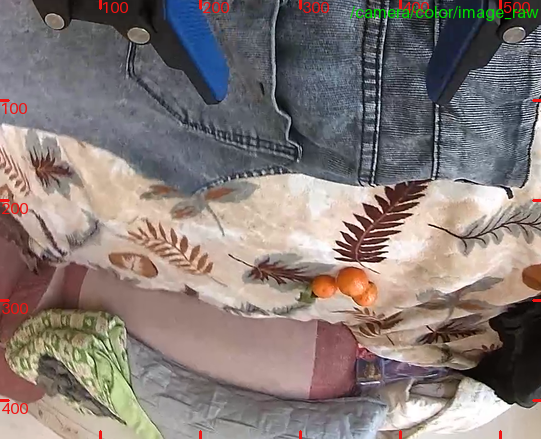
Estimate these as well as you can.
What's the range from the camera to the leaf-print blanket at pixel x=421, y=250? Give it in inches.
Around 12.7 in.
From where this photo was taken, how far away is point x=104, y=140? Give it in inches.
Around 11.0 in.
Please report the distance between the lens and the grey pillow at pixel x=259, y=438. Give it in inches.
Around 22.6 in.
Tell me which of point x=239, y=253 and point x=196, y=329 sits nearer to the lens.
Point x=239, y=253.
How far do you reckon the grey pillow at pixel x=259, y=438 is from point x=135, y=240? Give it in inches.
Around 18.8 in.
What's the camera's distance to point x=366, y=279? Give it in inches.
Around 15.7 in.
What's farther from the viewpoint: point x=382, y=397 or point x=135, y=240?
Point x=382, y=397.
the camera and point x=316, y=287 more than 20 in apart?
Nope.
